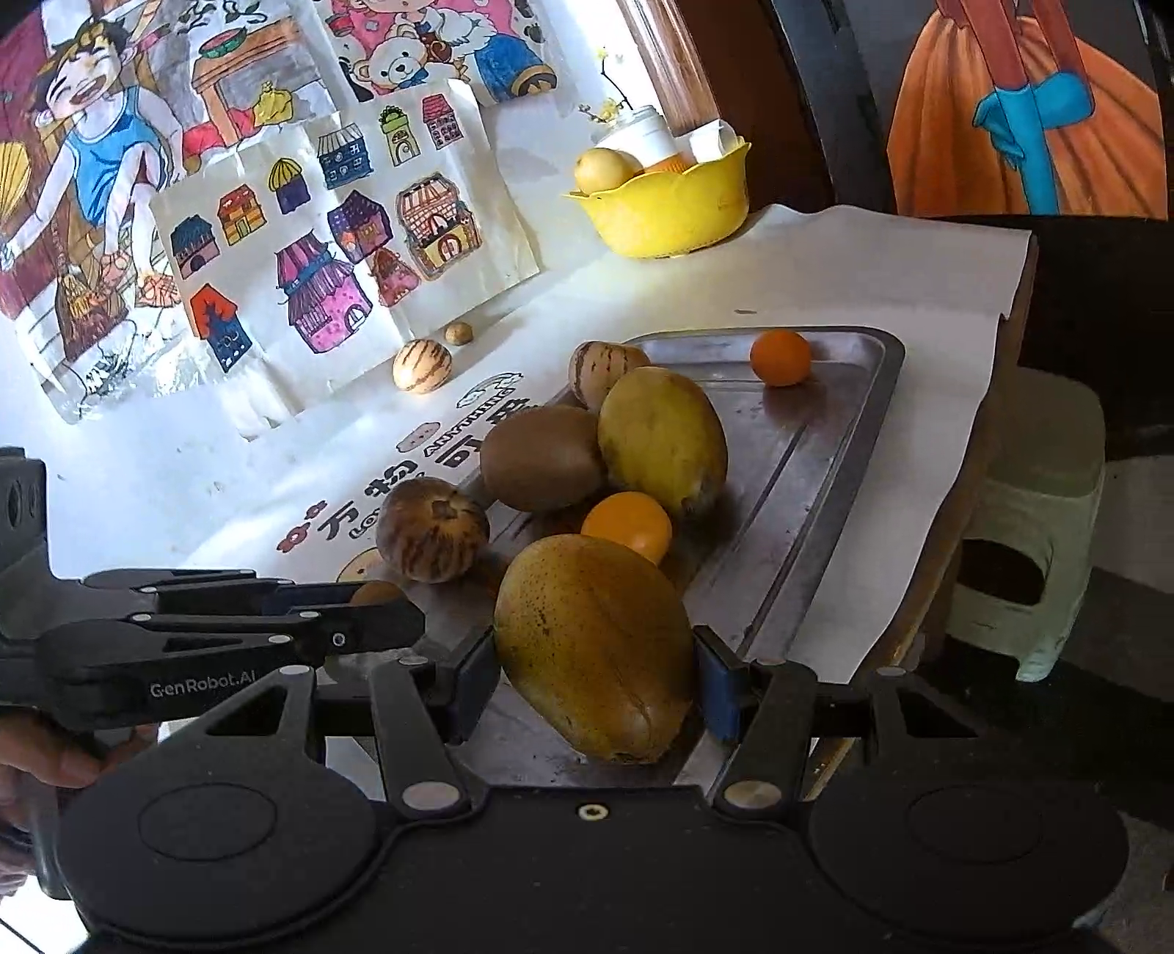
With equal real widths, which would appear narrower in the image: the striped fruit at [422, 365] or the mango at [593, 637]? the striped fruit
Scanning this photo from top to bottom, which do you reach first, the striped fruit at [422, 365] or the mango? the striped fruit
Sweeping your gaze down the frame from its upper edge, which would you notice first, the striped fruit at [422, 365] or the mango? the striped fruit
